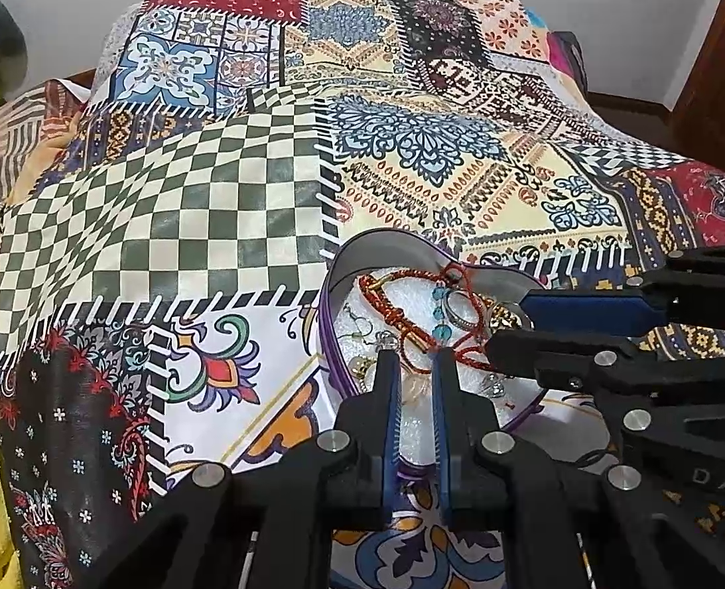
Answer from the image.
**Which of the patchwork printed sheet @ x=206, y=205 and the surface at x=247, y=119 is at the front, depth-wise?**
The patchwork printed sheet @ x=206, y=205 is in front.

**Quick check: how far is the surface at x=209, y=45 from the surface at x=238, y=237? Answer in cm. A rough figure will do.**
They're about 39 centimetres apart.

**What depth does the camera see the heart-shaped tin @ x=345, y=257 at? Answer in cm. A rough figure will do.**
Close to 16 centimetres.

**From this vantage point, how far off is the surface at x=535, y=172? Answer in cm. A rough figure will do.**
Approximately 24 centimetres.

